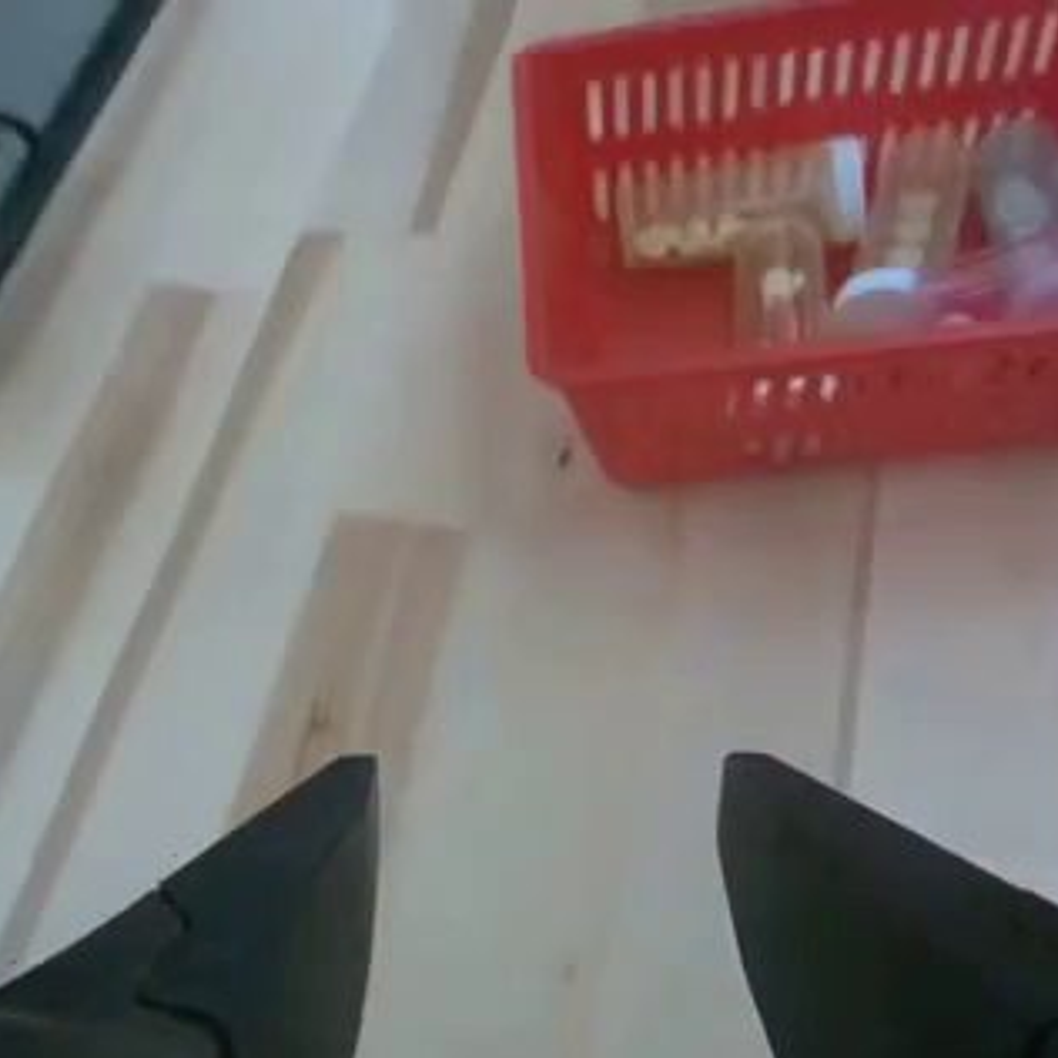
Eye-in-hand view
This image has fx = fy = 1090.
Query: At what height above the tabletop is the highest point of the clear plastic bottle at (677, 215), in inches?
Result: approx. 1.1 inches
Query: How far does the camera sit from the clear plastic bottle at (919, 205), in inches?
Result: approx. 11.3 inches
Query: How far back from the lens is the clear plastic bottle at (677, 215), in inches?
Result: approx. 11.9 inches
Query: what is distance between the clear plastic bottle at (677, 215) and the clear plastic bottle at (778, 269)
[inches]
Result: approx. 1.3 inches
